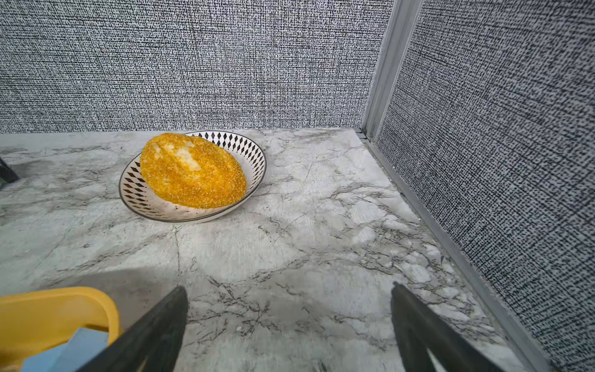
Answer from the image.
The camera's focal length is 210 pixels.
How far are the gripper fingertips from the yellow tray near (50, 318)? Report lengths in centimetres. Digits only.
20
